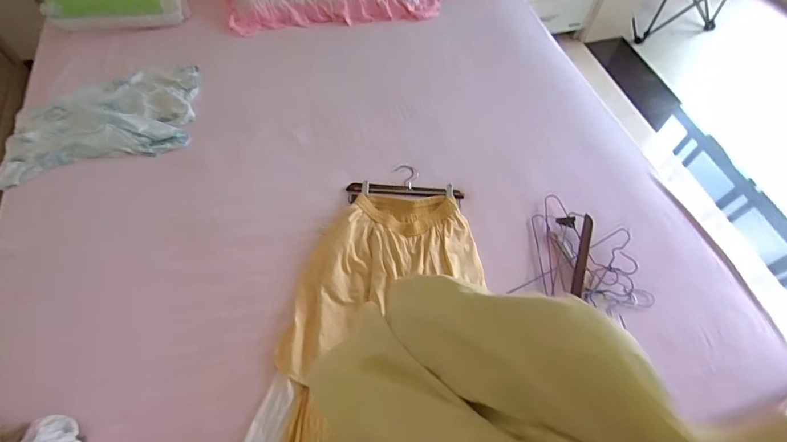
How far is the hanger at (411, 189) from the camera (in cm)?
111.1
